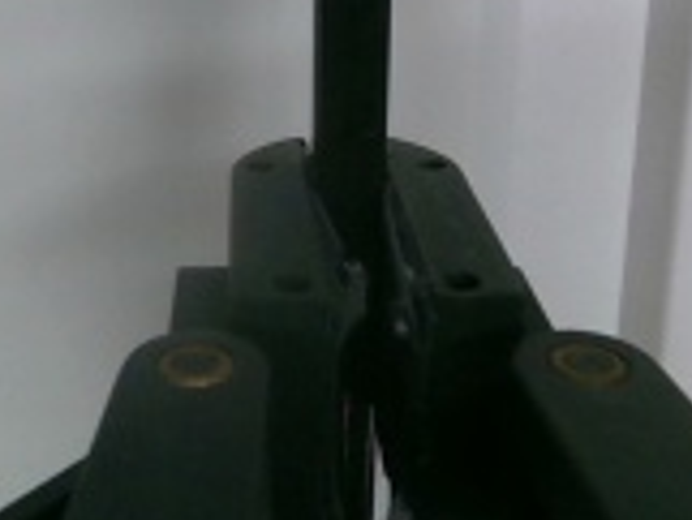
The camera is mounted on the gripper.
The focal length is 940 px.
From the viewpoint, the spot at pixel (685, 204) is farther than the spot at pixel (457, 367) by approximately 0.130 meters.
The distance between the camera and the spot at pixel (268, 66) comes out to 0.185 meters.
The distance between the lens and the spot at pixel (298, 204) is 0.096 meters.
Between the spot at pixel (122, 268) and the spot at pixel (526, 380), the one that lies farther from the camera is the spot at pixel (122, 268).
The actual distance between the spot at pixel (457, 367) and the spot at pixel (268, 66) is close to 0.116 meters.
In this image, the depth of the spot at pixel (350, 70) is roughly 0.092 meters.
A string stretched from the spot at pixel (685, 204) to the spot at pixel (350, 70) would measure 0.141 meters.
